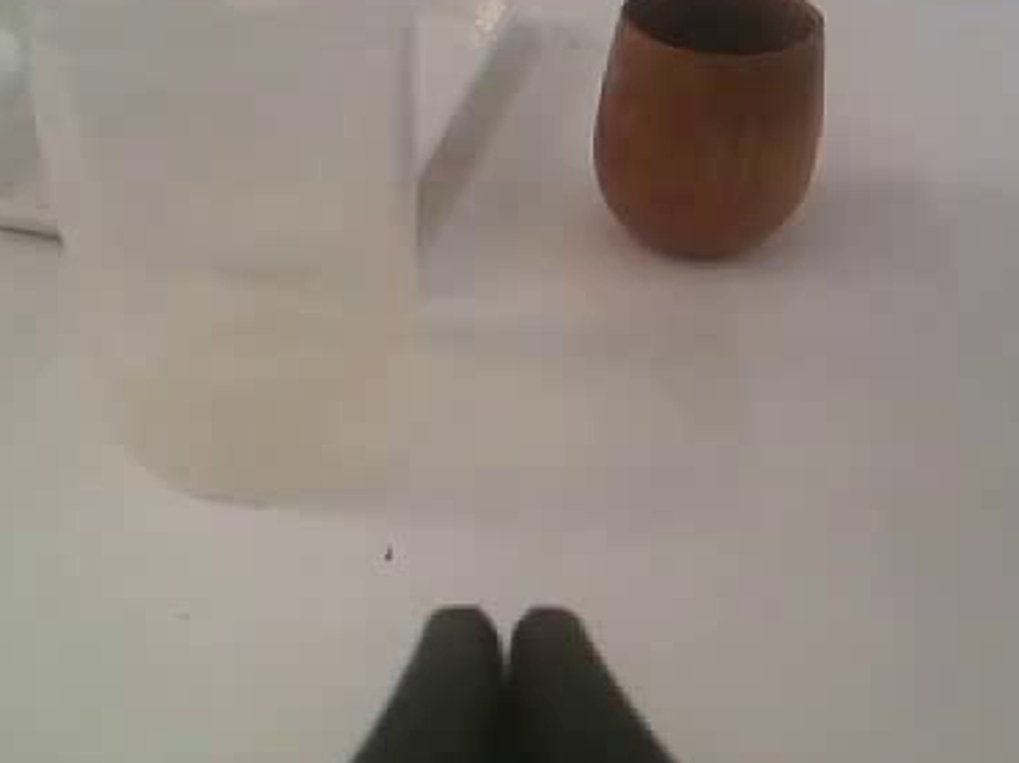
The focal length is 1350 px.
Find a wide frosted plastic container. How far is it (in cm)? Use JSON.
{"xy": [215, 26], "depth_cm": 30.8}
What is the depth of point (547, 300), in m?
0.456
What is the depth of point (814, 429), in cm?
40.1
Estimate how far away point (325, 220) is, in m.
0.328
